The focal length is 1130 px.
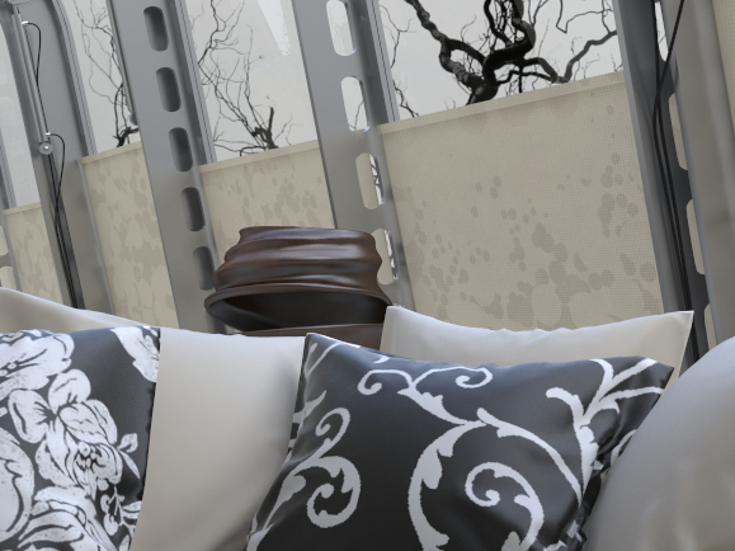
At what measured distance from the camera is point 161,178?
18.0 ft

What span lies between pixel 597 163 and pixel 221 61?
7.98ft

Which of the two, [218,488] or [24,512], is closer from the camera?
[24,512]

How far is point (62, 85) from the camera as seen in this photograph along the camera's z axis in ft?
22.1

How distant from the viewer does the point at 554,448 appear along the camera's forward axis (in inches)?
58.7

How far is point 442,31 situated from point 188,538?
275cm

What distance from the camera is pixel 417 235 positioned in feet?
13.9

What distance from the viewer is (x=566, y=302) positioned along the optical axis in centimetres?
367

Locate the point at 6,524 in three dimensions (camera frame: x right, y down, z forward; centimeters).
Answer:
(-40, 28, 129)

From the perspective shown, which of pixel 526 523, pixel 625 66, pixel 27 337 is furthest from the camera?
pixel 625 66

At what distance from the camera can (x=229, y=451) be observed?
1648 millimetres

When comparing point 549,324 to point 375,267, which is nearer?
point 375,267

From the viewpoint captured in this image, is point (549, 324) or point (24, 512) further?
point (549, 324)

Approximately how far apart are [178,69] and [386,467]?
14.4 feet

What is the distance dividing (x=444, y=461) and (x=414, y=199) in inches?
110

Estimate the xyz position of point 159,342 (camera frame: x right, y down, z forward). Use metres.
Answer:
(-0.30, 0.10, 1.65)

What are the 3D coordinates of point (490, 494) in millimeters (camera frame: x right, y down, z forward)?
(157, 278, 1434)

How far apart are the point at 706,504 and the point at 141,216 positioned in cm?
529

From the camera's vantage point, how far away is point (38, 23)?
21.9 feet

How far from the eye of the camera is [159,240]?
20.1 feet

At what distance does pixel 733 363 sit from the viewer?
1.37 metres

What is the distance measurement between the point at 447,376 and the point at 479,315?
2474 mm

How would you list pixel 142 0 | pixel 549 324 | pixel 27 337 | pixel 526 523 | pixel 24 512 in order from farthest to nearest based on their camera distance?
pixel 142 0
pixel 549 324
pixel 27 337
pixel 526 523
pixel 24 512
